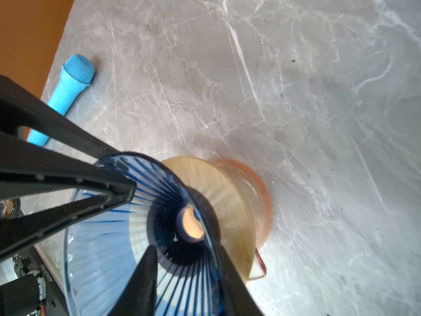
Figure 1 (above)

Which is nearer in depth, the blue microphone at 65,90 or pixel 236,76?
pixel 236,76
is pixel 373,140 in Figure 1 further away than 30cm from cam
no
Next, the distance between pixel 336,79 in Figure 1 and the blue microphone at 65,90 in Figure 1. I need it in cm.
about 41.0cm
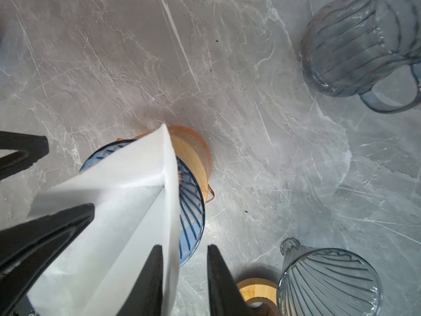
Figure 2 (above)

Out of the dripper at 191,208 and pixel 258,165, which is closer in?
the dripper at 191,208
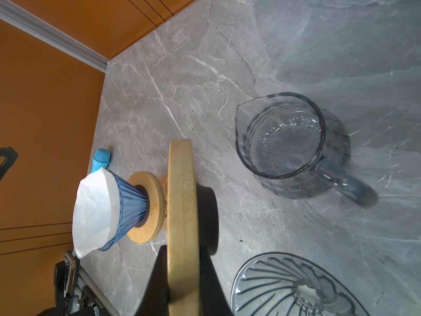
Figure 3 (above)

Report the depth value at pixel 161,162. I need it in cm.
about 39.4cm
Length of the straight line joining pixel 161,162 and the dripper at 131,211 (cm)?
about 18.9cm
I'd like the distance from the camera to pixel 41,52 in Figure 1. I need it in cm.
about 36.8cm
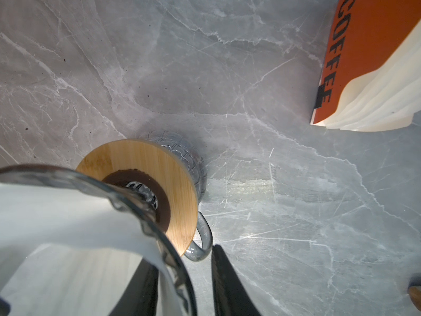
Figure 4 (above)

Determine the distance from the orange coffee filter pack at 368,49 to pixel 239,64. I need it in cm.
about 11.0cm
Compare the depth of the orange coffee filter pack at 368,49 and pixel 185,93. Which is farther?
pixel 185,93
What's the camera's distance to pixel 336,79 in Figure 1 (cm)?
about 19.4cm
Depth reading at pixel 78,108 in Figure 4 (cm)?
about 21.2cm
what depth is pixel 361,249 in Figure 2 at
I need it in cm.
about 30.6cm
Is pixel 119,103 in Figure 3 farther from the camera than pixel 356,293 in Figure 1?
yes
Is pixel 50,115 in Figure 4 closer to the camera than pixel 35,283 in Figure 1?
yes
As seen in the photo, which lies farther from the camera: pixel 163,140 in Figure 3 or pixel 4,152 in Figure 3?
pixel 163,140 in Figure 3
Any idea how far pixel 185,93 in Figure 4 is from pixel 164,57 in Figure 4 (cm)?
about 4.8cm
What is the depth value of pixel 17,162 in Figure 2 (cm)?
about 10.7cm
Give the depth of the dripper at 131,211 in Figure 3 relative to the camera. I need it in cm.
about 21.3cm
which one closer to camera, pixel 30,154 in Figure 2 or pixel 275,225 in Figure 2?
pixel 30,154 in Figure 2
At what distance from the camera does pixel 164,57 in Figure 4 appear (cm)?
about 20.7cm
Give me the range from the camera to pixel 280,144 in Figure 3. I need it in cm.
about 26.3cm
